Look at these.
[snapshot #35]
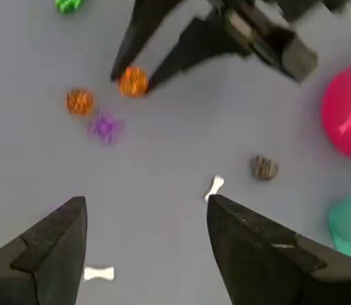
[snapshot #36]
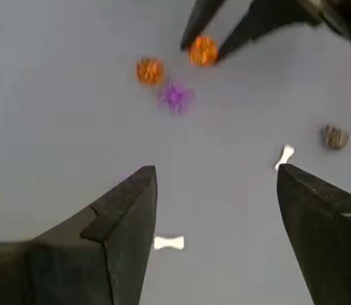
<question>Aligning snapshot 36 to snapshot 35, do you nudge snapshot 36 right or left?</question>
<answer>left</answer>
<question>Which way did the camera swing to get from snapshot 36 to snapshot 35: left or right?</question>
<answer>right</answer>
